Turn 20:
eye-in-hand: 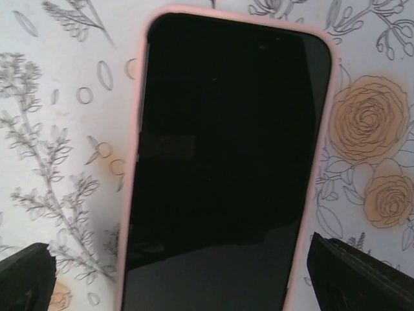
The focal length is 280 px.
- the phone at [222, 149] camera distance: 11.4 cm
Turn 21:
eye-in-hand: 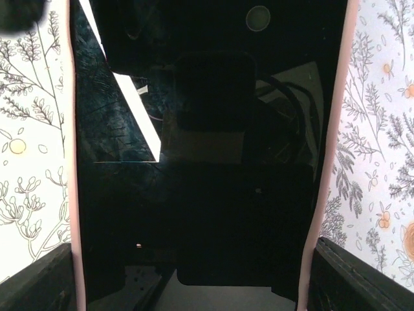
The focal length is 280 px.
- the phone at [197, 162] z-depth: 7.9 cm
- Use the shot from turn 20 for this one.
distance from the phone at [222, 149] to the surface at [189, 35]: 4.6 cm
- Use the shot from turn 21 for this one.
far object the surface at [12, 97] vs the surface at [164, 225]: the surface at [12, 97]
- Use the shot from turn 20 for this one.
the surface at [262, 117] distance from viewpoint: 11.6 cm
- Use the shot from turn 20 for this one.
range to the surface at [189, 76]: 10.8 cm
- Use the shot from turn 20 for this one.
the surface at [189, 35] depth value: 10.6 cm
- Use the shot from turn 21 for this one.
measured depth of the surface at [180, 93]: 7.8 cm
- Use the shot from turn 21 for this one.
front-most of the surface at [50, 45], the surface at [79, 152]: the surface at [79, 152]
